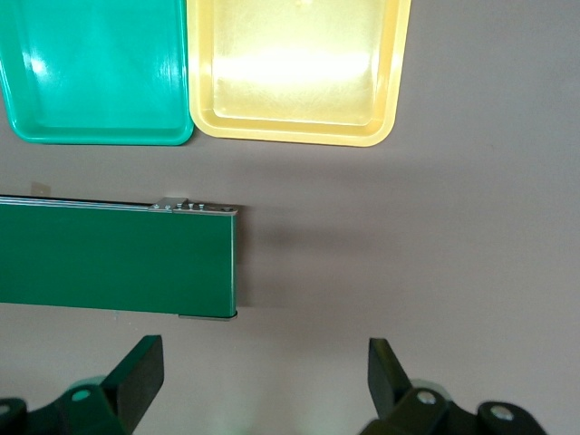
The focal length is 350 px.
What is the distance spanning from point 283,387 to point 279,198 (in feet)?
1.112

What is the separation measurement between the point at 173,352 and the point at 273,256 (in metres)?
0.254

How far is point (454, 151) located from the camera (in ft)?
1.582

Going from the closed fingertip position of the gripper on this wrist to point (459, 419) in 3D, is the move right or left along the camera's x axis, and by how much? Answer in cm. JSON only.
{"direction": "right", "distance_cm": 6.0}

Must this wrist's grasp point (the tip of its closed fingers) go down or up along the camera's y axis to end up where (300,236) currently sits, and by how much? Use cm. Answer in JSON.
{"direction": "up", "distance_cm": 3.3}

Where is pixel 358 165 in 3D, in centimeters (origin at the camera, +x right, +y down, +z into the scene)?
(9.3, -7.5, 49.3)

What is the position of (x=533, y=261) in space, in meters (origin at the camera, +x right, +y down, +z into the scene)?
(0.364, 0.064, 0.524)

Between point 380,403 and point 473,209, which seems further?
point 473,209

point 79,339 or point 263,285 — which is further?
point 79,339

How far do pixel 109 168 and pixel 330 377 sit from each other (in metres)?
0.489

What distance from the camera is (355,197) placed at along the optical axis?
19.94 inches

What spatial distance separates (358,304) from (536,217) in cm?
29.1

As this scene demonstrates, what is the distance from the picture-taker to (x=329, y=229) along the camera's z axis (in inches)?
20.57

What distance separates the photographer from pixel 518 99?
18.07 inches

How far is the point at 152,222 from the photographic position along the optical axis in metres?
0.457

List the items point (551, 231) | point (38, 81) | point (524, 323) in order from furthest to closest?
point (524, 323)
point (551, 231)
point (38, 81)

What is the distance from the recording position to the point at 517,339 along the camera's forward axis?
56.4 centimetres

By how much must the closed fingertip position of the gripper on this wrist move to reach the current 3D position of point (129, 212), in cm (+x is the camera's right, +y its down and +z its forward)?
(-20.1, -6.8, 29.0)

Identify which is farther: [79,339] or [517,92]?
[79,339]

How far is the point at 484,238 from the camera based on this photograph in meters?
0.517

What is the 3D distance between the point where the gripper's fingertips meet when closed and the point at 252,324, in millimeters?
431

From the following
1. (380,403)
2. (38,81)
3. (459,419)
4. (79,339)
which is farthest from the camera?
(79,339)

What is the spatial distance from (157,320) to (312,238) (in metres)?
0.295

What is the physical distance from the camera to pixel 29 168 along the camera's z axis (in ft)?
1.685

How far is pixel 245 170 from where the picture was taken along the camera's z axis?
19.76 inches

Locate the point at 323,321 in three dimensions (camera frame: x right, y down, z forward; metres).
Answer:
(0.051, 0.166, 0.569)

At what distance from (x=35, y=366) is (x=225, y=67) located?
61.3 cm
